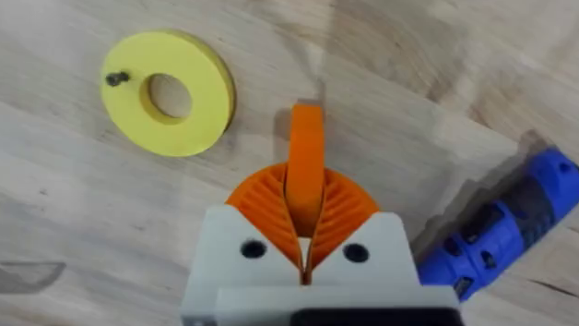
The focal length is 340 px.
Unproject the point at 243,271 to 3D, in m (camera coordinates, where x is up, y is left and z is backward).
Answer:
(-0.042, 0.018, -0.131)

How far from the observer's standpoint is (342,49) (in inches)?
8.84

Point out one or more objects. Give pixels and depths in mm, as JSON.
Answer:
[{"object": "yellow disc", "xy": [168, 91], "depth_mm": 244}, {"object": "dark screw", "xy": [116, 78], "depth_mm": 215}]

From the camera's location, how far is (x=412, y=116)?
0.803 feet

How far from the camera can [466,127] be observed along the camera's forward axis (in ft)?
0.810

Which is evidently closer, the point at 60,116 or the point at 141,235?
the point at 60,116

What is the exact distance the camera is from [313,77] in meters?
0.235

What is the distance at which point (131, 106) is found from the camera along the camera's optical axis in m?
0.237

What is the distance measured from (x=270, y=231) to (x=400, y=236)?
59mm

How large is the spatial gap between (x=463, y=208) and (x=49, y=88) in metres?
0.338

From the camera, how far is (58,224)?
31.6 centimetres

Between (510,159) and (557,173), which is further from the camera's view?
(510,159)

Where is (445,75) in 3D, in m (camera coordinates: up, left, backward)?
(0.060, -0.107, -0.229)

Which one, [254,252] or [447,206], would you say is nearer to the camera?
[254,252]

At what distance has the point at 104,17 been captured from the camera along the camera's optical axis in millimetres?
224

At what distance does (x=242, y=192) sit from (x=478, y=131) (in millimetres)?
184

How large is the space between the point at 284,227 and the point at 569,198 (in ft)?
0.671

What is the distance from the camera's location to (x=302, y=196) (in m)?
0.180
